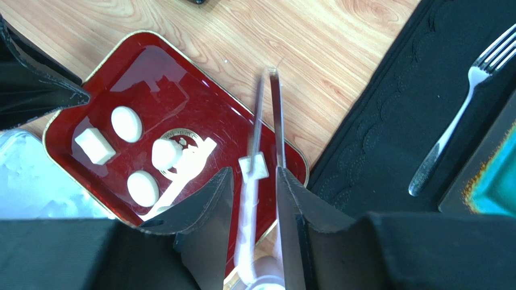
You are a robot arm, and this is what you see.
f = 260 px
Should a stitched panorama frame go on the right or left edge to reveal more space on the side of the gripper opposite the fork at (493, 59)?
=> Left.
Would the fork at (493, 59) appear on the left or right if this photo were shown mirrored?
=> Left.
